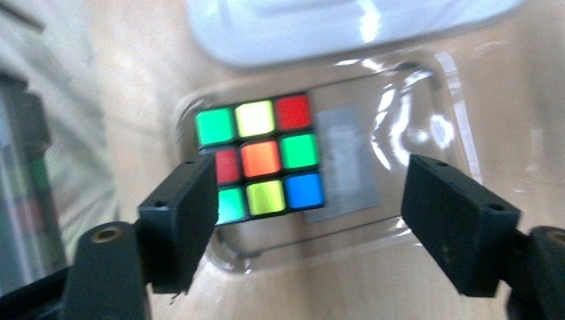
1. Okay, point [72, 87] versus point [413, 200]: which one's closer to the camera?
1. point [413, 200]
2. point [72, 87]
1
2. How far is point [121, 100] from me, looking through this camera?
1. 47.4 centimetres
2. 30.2 centimetres
3. 19.3 centimetres
3
3. Is it point [135, 150] or point [304, 175] that's closer to the camera?
1. point [304, 175]
2. point [135, 150]
1
4. In this picture, how far from the camera is point [428, 304]?
1. 36.0 centimetres
2. 20.2 centimetres
3. 114.4 centimetres
4. 64.2 centimetres
2
5. Q: distance between point [428, 304] and point [72, 87]?
1. 28.7 centimetres
2. 11.0 centimetres
3. 46.4 centimetres
4. 17.8 centimetres
1
6. What's the distance to point [139, 190] from the camera position?
1. 19.3 centimetres
2. 38.4 centimetres
1
